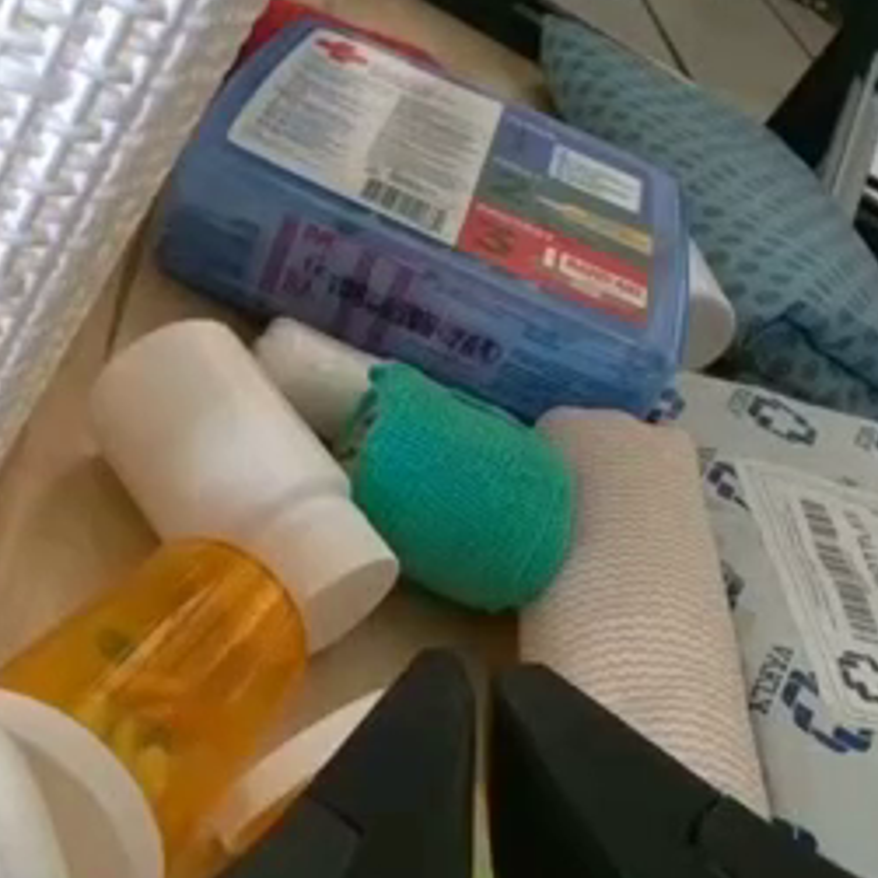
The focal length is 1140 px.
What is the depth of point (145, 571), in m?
0.229
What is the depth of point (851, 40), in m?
0.880
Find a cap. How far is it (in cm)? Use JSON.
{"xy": [323, 554], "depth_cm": 25.3}
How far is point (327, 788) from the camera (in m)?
0.076
